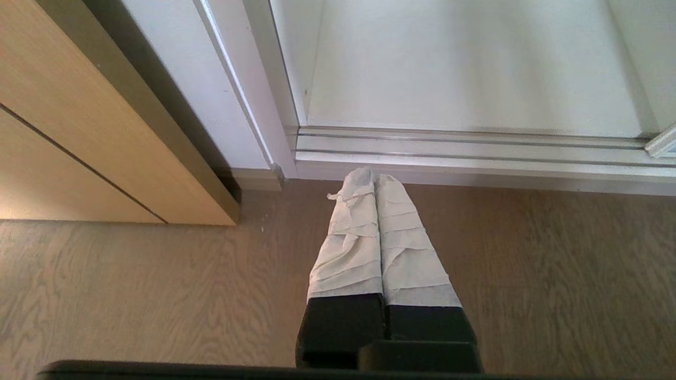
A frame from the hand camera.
From the camera, how far is point 641,46? 834 mm
300 mm: is the pale wooden cabinet at 69,131 farther than that from the camera? yes
How far apart, point to point, are the pale wooden cabinet at 69,131 and the wood floor at 131,296? 427 mm
How far into the scene is the wood floor at 131,296, counting from the camera? 722 mm
Checking: how far is point 133,60 from my camera right now? 468 mm
how far away is point 112,246 from the camera in this shot 771 mm
Work out how far point 102,122 is from the camera's viewpoint. 410 mm
how far away is point 597,36 from point 368,121 661 mm
